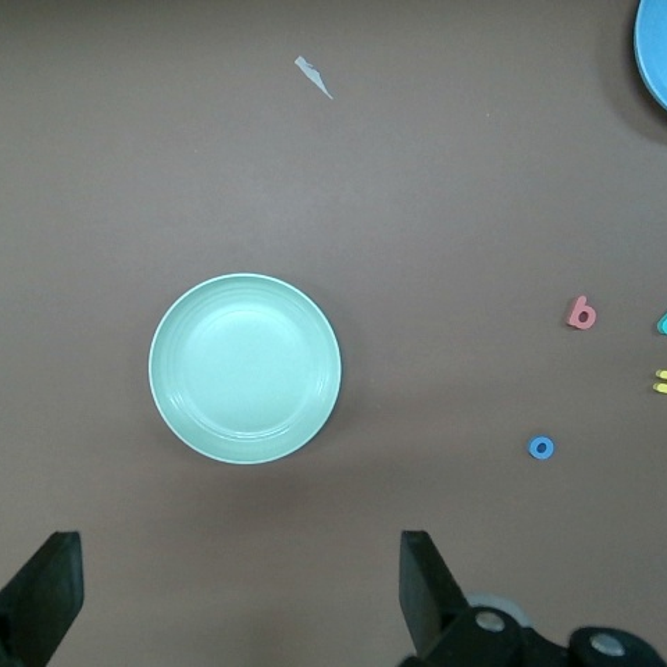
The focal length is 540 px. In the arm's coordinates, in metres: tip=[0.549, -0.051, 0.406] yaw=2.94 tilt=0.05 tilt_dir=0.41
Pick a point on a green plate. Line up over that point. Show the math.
Green plate: pixel (246, 355)
Going straight down, the gripper lands at: (283, 353)
Error right in the picture ≈ -0.040 m
Error up in the picture ≈ -0.001 m
Picture right, in the arm's axes = (cos(yaw), sin(yaw)) = (cos(2.94), sin(2.94)) = (-0.980, 0.200)
Picture up, in the arm's axes = (-sin(yaw), cos(yaw)) = (-0.200, -0.980)
Move = error right × picture right + error up × picture up = -0.040 × (-0.980, 0.200) + (-0.001) × (-0.200, -0.980) = (0.039, -0.007) m
Target = tip + move = (0.549, -0.051) + (0.039, -0.007) = (0.588, -0.058) m
Distance to move = √(0.039² + (-0.007)²) = 0.040 m
Lined up to begin with (within 0.02 m)? 0.040 ≥ 0.02, so no
